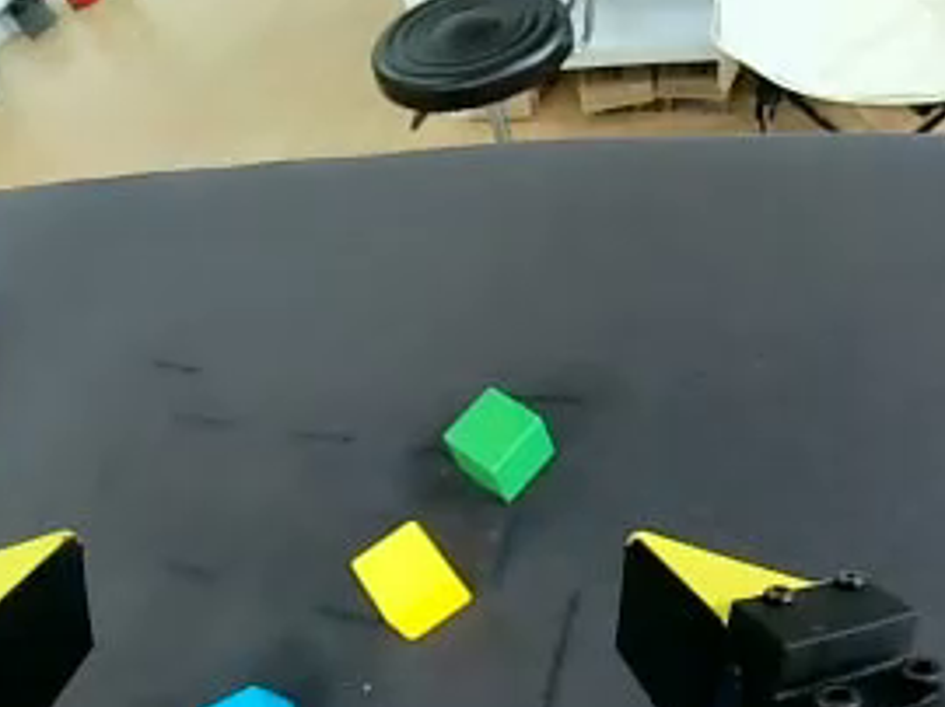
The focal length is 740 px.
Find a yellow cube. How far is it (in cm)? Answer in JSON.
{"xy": [407, 575], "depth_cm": 25.8}
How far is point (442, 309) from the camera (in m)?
0.383
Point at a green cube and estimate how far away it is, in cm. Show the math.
Location: (502, 442)
Endpoints: (469, 475), (533, 411)
Span in pixels = sqrt((533 - 469)^2 + (475 - 411)^2) = 91 px
Real span ≈ 3.6 cm
Distance from the camera = focal length * real span / span in pixels = 740 * 3.6 / 91 = 29.3 cm
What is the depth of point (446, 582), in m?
0.256
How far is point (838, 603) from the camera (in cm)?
6.7
